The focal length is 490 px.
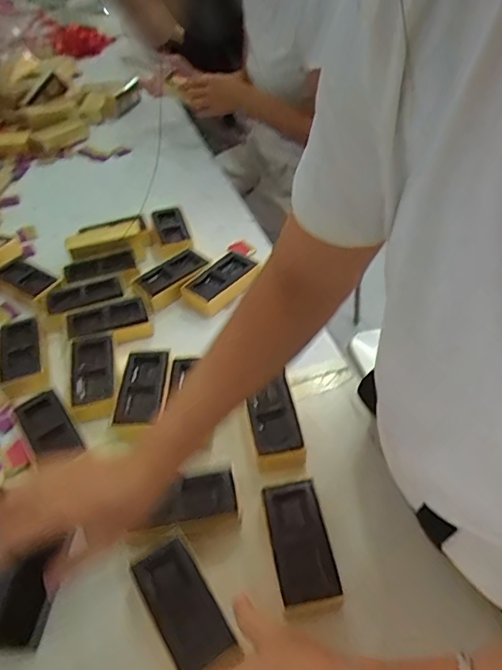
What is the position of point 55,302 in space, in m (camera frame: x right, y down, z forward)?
(-0.285, -0.048, 0.716)

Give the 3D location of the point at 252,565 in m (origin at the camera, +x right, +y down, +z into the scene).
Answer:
(0.001, 0.232, 0.495)

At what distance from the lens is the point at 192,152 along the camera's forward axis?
1117 mm

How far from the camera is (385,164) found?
11.25 inches

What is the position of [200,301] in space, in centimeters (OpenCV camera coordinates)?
(-7.0, -4.7, 68.5)

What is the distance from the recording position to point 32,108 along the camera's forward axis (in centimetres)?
122.7

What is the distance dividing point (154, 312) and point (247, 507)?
31.8 centimetres

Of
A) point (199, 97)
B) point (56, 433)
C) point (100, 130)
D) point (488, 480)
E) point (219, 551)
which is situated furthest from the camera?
point (100, 130)

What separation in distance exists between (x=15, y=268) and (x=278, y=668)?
68.1cm

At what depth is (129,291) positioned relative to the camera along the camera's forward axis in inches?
28.13

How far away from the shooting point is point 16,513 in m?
0.353

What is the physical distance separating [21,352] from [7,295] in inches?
5.80

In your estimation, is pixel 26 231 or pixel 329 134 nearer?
pixel 329 134

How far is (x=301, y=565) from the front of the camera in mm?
443

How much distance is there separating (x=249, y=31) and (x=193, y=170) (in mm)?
328

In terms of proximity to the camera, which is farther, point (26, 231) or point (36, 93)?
point (36, 93)

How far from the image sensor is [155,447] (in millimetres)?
380

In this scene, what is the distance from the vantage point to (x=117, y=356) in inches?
25.72

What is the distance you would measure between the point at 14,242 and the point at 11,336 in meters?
0.263

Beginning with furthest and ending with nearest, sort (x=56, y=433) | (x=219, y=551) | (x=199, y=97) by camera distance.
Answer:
(x=199, y=97)
(x=56, y=433)
(x=219, y=551)

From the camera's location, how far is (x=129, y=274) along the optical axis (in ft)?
2.389

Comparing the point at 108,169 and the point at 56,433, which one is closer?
the point at 56,433

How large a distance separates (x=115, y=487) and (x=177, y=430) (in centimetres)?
6.2
